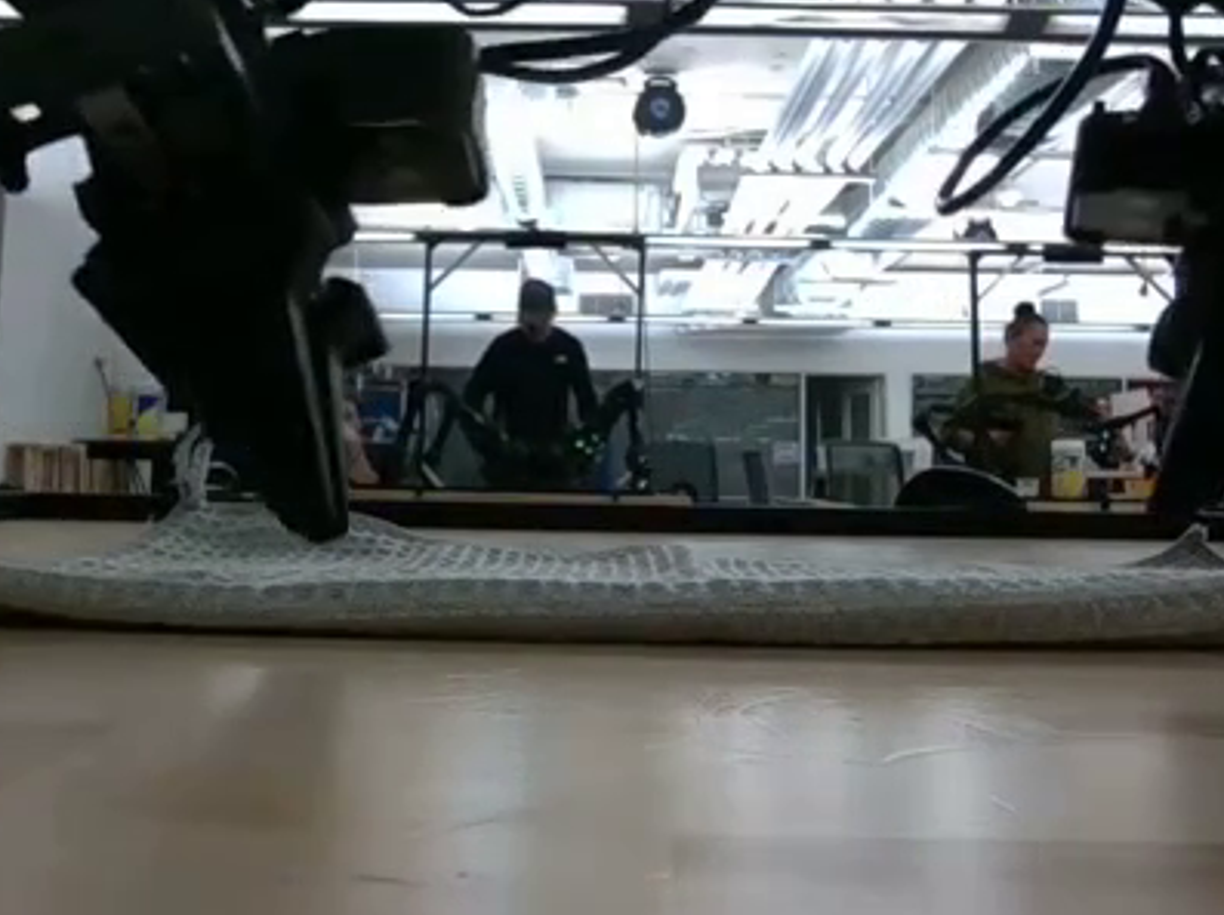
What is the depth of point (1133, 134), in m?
0.33
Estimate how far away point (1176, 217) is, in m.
0.36
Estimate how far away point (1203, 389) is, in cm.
32.4
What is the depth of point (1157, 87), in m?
0.33
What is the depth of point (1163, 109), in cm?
32.7
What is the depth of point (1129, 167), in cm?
34.4
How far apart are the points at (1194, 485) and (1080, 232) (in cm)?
10.9
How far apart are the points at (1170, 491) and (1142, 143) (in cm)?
11.4
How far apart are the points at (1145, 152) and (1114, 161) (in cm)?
1.2
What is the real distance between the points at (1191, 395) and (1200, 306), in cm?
2.9
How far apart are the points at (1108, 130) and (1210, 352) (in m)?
0.08
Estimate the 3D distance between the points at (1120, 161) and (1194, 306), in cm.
5.5
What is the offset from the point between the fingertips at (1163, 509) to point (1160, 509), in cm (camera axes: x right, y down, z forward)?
-0.3, 0.0, -0.3
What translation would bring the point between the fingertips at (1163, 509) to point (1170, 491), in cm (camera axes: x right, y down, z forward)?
-0.1, -0.7, -0.5
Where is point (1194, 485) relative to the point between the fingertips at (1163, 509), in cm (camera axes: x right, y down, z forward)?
0.5, -0.9, -0.8
